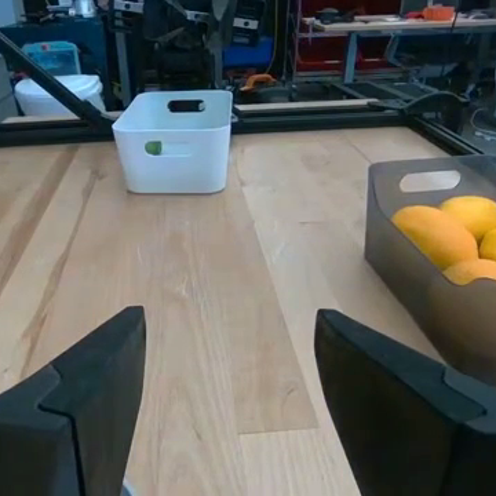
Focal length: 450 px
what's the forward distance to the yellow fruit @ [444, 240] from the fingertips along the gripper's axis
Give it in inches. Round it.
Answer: Roughly 9 inches.
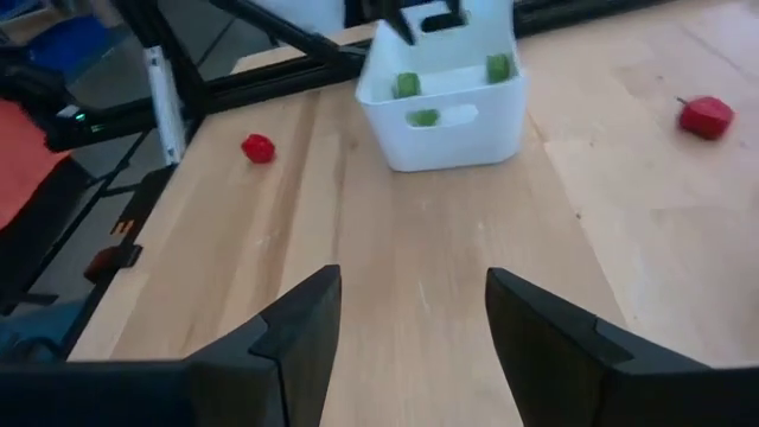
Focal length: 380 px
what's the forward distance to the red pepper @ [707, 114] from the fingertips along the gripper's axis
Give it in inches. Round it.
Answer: Roughly 8 inches.
